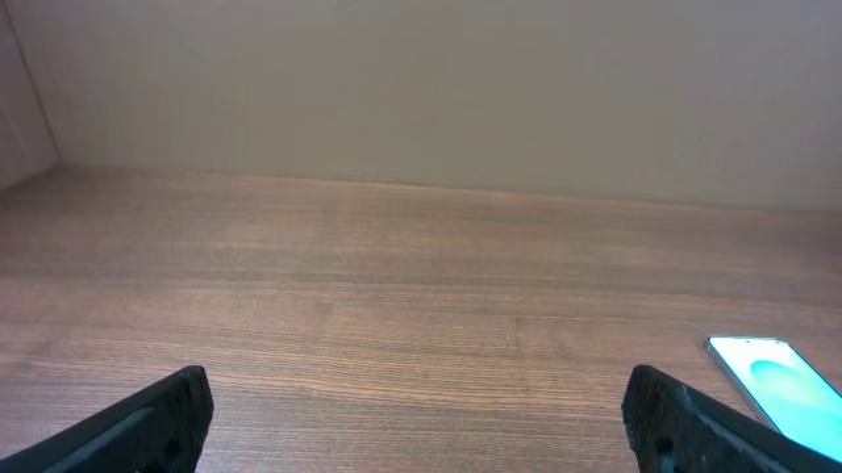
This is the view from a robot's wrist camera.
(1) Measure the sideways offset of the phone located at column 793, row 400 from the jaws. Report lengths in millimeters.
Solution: Right by 273 mm
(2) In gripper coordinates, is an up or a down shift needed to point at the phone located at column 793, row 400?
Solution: Down
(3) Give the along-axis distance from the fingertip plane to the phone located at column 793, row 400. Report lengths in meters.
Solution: 0.155 m
